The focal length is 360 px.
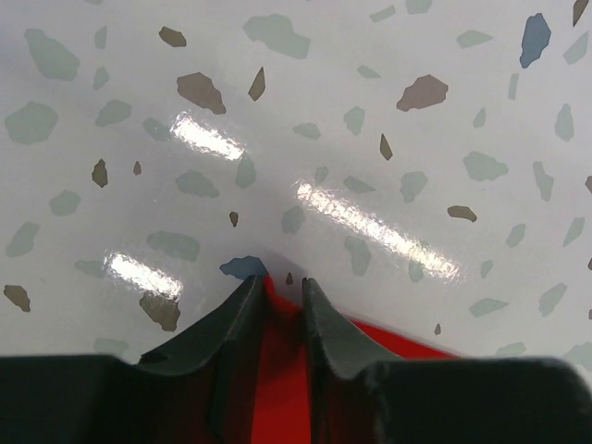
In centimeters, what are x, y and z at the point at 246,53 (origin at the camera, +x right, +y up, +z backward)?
(-2.2, 6.7, -13.9)

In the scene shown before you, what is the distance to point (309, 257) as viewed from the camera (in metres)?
0.153

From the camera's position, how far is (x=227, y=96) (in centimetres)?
14.1

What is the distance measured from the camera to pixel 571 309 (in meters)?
0.169

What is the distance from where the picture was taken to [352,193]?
15.1cm

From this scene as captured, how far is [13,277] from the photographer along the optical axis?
0.142 metres

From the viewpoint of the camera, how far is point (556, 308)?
168mm

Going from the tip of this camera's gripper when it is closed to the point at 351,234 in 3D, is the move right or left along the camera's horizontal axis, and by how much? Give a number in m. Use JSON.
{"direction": "right", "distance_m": 0.029}

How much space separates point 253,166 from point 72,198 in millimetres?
72

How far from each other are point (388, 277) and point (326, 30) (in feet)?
0.344

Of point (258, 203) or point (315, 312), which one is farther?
point (258, 203)

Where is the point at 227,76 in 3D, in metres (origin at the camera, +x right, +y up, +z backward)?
(-0.029, 0.058, -0.140)

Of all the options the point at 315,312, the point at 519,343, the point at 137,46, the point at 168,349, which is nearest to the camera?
the point at 168,349

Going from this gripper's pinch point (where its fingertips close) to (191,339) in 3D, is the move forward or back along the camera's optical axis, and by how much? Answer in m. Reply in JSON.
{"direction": "back", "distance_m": 0.064}

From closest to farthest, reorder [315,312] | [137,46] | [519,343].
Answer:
[315,312] < [137,46] < [519,343]

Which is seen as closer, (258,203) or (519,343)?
(258,203)

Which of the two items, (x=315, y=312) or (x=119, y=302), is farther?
(x=119, y=302)

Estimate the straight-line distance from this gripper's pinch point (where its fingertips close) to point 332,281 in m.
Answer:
0.022

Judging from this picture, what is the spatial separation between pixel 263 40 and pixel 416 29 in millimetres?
62

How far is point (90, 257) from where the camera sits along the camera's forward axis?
144mm

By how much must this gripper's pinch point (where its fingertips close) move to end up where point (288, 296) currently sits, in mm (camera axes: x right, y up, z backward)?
(2, -6, -6)

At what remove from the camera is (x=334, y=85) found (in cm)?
14.4

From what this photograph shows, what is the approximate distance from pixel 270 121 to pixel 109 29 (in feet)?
0.225

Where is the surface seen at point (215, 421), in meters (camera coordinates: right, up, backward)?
(-0.017, -0.039, -0.071)

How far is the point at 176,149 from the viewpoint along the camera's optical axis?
0.142 metres

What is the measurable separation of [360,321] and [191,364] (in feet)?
0.345

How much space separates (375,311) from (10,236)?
0.152 meters
